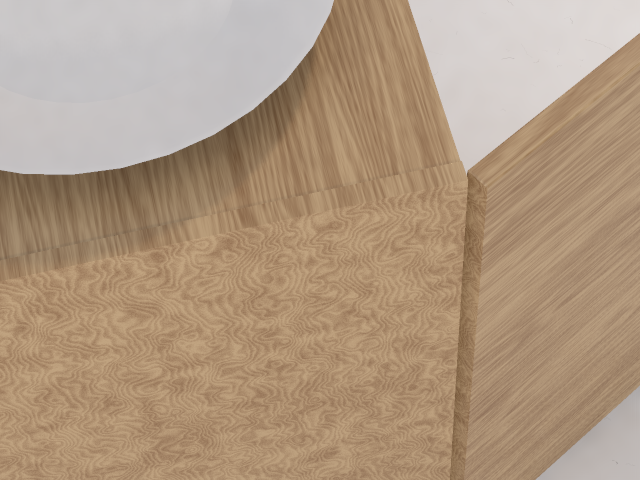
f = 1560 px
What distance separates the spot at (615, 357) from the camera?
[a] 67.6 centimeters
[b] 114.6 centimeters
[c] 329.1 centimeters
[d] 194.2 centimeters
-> b
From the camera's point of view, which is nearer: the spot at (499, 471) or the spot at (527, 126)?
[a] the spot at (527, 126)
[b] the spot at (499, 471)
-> a
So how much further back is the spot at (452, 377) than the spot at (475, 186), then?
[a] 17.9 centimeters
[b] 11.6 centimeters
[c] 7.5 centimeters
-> a
